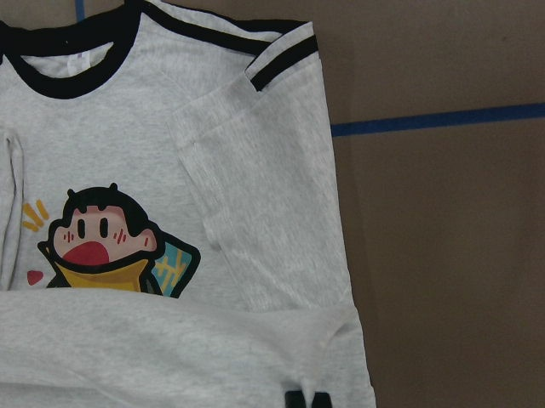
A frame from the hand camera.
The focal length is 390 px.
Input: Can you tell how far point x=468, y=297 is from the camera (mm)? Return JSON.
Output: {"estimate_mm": 294}
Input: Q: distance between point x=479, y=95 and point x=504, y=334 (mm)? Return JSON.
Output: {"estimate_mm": 176}
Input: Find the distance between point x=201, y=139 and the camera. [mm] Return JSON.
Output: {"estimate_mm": 346}
